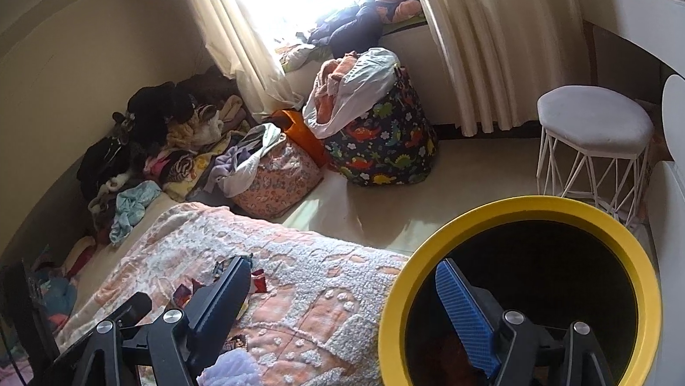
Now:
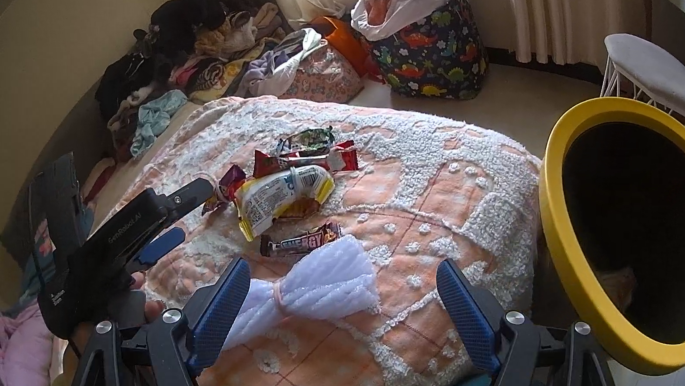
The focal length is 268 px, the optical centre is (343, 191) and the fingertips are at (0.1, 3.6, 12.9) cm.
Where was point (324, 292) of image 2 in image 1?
[223, 381]
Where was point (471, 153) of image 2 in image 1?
[346, 280]
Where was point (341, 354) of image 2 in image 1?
out of view
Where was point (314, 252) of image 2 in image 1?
[223, 355]
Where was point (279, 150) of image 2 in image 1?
[215, 273]
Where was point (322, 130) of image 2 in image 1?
[245, 257]
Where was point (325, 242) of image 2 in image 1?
[234, 348]
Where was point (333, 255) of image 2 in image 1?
[229, 360]
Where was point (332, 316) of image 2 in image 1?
out of view
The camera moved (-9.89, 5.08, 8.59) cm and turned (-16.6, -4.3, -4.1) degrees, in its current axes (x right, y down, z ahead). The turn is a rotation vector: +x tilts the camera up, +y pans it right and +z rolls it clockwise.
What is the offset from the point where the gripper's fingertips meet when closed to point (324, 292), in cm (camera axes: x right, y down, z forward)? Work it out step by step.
Same point in image 1: (223, 381)
Lens distortion: too large to triangulate
Depth: about 15.9 cm
Right of the camera: about -1.2 cm
Down from the camera: about 6.3 cm
From the fingertips = (right, down, depth) - fingertips = (-1.2, 6.3, 15.9) - (0.1, 3.6, 12.9) = (-1.3, 2.7, 3.0) cm
If I closed now, would that point be between the fingertips? no
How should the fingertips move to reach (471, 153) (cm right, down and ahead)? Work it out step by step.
Same point in image 1: (346, 280)
Lens distortion: too large to triangulate
Depth: about 23.2 cm
Right of the camera: about 12.2 cm
Down from the camera: about -3.6 cm
From the fingertips = (right, down, depth) - fingertips = (12.2, -3.6, 23.2) - (0.1, 3.6, 12.9) = (12.1, -7.2, 10.3) cm
If I closed now, would that point be between the fingertips? no
